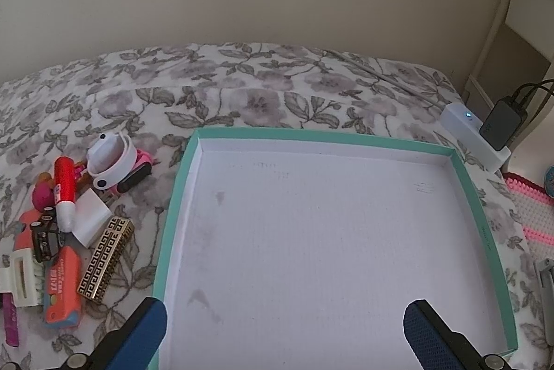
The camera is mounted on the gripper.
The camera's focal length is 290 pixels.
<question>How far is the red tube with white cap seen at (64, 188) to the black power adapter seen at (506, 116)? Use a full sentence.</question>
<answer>The red tube with white cap seen at (64, 188) and the black power adapter seen at (506, 116) are 0.488 m apart.</answer>
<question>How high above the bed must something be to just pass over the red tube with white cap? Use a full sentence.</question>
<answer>Measured up from the bed, the highest point of the red tube with white cap is at 0.055 m.</answer>
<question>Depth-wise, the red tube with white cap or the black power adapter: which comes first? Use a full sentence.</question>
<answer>Of the red tube with white cap and the black power adapter, the one in front from the camera's view is the red tube with white cap.</answer>
